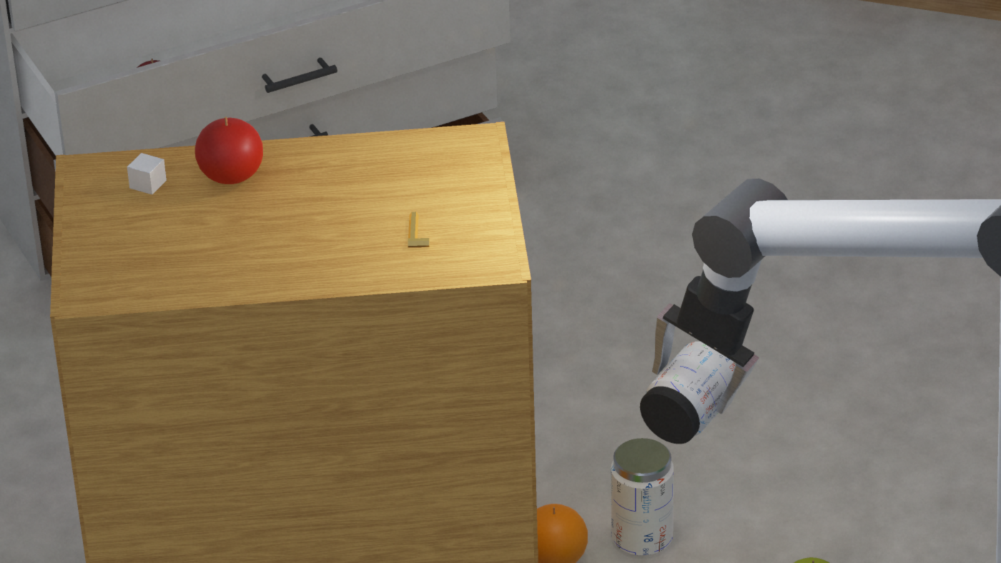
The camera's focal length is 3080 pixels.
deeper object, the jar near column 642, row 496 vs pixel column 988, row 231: jar near column 642, row 496
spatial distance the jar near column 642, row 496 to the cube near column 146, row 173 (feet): 3
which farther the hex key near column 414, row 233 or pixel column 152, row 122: pixel column 152, row 122
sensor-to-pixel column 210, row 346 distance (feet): 11
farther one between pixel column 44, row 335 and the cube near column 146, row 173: pixel column 44, row 335
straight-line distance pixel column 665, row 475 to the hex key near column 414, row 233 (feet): 2
